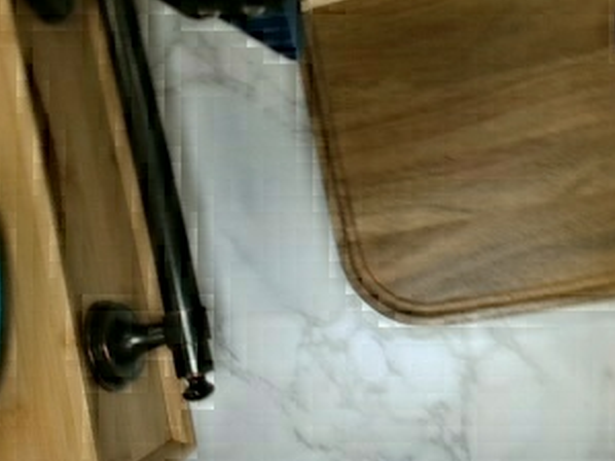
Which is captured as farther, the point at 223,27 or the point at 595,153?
the point at 223,27

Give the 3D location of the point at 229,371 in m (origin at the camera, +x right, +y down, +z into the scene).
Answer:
(-0.054, 0.098, 0.445)

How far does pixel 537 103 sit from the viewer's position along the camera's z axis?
1.313ft

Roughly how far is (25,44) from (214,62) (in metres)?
0.13

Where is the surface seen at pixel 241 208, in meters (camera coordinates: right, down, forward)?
(-0.046, -0.015, 0.449)

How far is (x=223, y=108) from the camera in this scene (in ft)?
1.49

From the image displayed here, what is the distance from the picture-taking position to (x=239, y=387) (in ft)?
1.45

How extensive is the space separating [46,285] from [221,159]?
164mm

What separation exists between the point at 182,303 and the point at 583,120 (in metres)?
0.27

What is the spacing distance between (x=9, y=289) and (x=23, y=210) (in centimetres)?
4.0

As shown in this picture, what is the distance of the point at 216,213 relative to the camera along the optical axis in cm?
45.2

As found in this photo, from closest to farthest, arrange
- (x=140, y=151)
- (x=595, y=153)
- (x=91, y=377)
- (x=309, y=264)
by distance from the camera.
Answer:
(x=91, y=377) < (x=140, y=151) < (x=595, y=153) < (x=309, y=264)

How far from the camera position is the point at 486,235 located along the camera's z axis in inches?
15.86

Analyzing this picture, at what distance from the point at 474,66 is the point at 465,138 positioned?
4.8 cm

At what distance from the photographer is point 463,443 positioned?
0.41m

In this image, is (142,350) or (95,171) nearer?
(142,350)

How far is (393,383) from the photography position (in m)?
0.42

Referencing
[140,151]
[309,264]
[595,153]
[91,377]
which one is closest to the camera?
[91,377]

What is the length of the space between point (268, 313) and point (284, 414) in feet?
0.23

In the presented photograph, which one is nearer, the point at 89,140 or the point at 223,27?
the point at 89,140

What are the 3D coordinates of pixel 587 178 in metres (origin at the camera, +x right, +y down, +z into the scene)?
(0.176, -0.033, 0.393)

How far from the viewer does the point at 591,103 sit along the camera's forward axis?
394 mm

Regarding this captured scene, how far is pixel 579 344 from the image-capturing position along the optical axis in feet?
1.31
